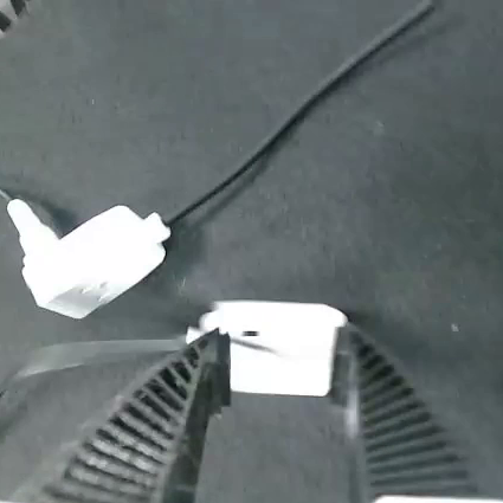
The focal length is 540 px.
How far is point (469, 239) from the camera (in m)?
0.184
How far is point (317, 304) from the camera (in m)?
0.198
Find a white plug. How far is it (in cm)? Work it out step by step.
Location: (76, 271)
Edge pixels: (24, 257), (158, 265)
Size in pixels = sqrt((158 - 24)^2 + (265 - 257)^2) = 134 px
Real size ≈ 5.3 cm
Depth = focal length * real size / size in pixels = 540 * 5.3 / 134 = 21.4 cm
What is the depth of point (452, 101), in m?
0.192
